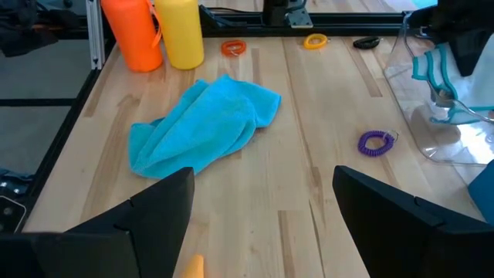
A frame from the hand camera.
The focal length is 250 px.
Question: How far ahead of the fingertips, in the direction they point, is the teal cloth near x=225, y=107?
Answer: Roughly 27.5 cm.

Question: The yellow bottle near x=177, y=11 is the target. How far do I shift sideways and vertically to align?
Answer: Left 12.2 cm, up 10.4 cm.

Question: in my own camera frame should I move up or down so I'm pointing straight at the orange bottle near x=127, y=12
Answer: Up.

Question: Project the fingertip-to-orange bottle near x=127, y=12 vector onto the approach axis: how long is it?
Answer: Roughly 34.7 cm.

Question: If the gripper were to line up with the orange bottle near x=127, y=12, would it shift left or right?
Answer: Left.

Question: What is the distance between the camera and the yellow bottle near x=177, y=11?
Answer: Roughly 40.9 cm.

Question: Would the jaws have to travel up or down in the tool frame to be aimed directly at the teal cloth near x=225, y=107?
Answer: Down.

